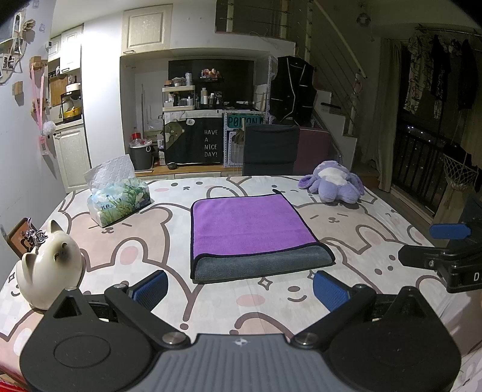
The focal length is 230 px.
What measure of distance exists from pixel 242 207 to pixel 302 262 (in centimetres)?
25.4

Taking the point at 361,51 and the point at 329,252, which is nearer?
the point at 329,252

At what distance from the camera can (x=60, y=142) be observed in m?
1.76

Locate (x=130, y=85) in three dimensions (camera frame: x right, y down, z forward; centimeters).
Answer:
(-116.9, -143.2, 187.2)

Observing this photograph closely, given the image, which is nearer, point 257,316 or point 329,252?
point 257,316

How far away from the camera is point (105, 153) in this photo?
6.430 ft

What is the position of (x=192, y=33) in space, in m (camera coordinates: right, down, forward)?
(-0.426, -1.670, 1.471)

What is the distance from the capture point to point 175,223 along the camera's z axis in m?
0.56

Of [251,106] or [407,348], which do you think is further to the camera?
[251,106]

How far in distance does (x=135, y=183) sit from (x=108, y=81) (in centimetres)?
181.7

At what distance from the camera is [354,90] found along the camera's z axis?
200.8 centimetres

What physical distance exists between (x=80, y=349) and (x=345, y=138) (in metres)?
2.80

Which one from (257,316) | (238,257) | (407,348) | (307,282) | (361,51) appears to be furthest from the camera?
(361,51)

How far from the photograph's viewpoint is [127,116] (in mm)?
1919

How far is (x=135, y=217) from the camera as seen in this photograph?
573mm

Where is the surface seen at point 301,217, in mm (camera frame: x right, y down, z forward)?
(169, -7, 608)

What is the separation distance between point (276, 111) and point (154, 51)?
133.2 cm

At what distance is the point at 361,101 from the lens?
238.0cm

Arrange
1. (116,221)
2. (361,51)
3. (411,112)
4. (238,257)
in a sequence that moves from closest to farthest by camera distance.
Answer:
(238,257), (116,221), (411,112), (361,51)

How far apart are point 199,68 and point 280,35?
0.94m

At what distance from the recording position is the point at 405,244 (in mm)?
519

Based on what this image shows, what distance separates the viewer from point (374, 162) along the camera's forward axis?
2877mm

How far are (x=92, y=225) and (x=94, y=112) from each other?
6.221 ft
